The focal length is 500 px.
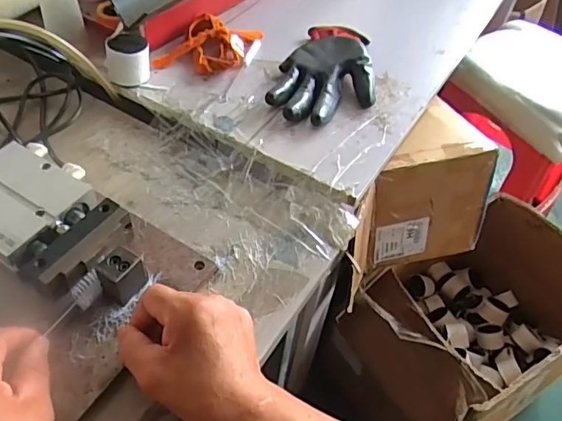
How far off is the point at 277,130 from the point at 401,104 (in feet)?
0.533

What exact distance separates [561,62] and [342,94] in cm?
84.6

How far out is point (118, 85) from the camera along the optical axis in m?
0.609

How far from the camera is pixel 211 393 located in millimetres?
338

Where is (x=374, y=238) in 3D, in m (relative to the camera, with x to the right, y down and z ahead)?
(0.151, 0.045, 0.819)

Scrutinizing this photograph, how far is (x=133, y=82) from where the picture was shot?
60.9 cm

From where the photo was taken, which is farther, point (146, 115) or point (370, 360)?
point (370, 360)

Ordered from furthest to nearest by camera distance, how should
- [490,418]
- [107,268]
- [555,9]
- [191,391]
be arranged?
[555,9] > [490,418] > [107,268] > [191,391]

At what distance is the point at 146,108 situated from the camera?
597 millimetres

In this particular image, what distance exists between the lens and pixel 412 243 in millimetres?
854

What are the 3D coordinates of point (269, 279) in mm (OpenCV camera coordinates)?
(-11, 64, 467)

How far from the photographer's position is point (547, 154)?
3.573 feet

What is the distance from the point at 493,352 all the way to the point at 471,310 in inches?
4.47

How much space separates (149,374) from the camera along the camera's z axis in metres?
0.344

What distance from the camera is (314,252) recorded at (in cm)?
48.7

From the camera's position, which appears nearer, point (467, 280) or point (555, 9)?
point (467, 280)

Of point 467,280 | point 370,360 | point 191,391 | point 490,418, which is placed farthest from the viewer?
point 467,280

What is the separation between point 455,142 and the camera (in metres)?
0.814

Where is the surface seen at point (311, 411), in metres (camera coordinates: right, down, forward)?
(0.021, 0.140, 0.351)

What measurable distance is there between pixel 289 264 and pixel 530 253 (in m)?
0.768

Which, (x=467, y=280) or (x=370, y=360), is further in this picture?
(x=467, y=280)

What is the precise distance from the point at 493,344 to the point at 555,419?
0.806 ft

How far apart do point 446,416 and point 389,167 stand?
1.386ft
